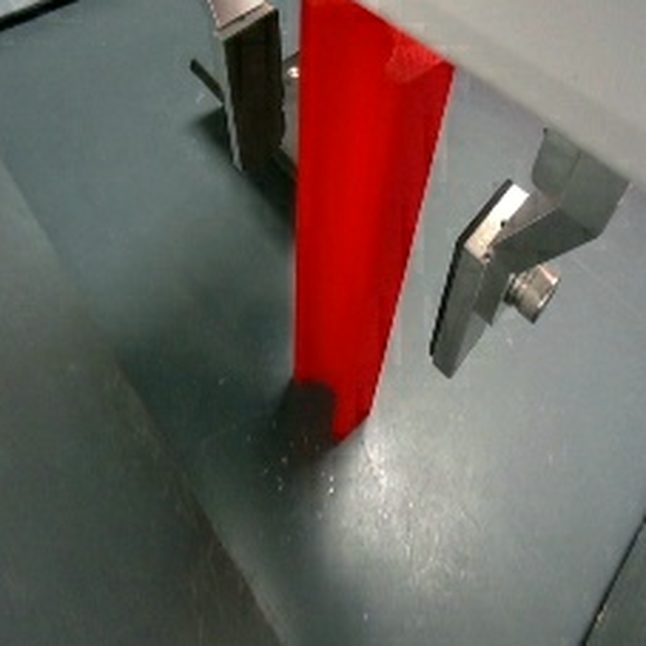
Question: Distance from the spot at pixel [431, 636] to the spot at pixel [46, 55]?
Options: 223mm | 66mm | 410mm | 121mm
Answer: 410mm

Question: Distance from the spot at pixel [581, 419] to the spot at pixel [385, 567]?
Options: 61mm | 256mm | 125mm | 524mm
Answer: 125mm

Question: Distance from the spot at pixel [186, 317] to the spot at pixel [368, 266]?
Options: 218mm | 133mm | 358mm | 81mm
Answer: 133mm

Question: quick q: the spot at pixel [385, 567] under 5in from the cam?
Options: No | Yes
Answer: No

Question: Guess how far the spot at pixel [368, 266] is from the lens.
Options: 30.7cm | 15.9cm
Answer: 15.9cm

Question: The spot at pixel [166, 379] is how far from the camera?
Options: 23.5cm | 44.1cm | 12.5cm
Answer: 23.5cm

